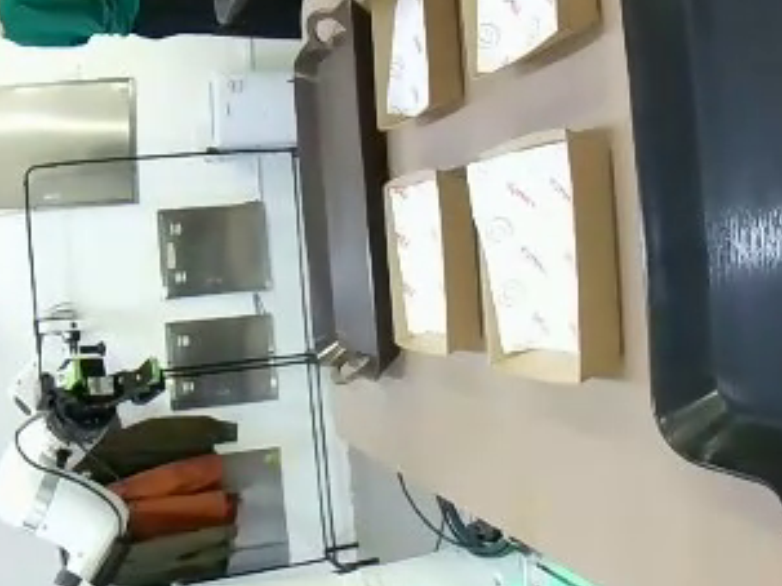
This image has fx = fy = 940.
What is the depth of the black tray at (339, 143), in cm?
103.3
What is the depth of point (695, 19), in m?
0.413
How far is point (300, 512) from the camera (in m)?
4.205
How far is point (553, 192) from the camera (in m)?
0.540
